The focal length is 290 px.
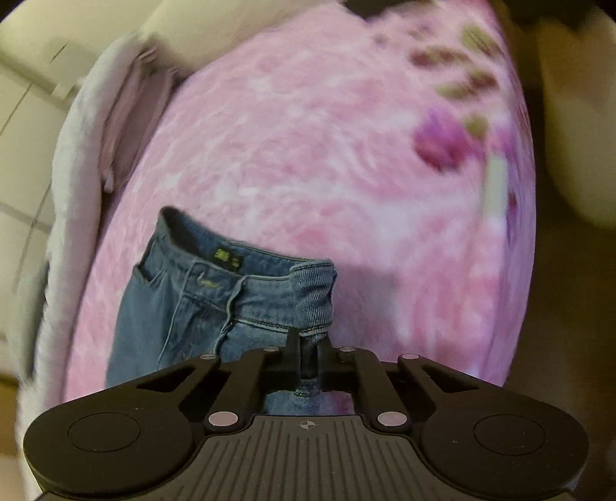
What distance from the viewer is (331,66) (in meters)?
0.296

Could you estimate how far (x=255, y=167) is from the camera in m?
0.313

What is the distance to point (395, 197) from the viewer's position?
0.196 meters

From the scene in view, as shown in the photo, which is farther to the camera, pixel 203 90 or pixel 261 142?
pixel 203 90

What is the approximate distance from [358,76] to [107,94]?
69.5cm

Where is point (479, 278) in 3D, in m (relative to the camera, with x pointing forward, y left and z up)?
(0.151, -0.103, -0.006)

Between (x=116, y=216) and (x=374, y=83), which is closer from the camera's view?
(x=374, y=83)

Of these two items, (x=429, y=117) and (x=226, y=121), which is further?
(x=226, y=121)

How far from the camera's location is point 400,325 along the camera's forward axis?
16.8 centimetres

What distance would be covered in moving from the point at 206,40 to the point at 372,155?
0.687 m

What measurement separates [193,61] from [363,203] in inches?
31.01

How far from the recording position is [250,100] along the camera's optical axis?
39.0 cm

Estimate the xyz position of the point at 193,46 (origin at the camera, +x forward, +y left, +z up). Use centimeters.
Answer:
(57.7, 31.7, 61.2)

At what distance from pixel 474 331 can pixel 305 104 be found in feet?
0.962

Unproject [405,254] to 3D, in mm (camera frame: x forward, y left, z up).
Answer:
(181, -64, 9)

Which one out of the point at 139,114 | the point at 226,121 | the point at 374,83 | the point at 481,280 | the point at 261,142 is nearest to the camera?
the point at 481,280

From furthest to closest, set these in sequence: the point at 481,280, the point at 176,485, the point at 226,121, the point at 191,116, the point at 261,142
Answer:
the point at 191,116, the point at 226,121, the point at 261,142, the point at 481,280, the point at 176,485

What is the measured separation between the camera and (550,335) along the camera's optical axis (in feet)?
1.612

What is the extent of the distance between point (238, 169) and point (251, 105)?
0.134m

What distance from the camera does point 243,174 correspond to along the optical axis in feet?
1.059

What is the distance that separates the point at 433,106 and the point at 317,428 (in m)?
0.239

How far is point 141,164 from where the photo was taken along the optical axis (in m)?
0.621

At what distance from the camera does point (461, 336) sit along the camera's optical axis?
0.148m
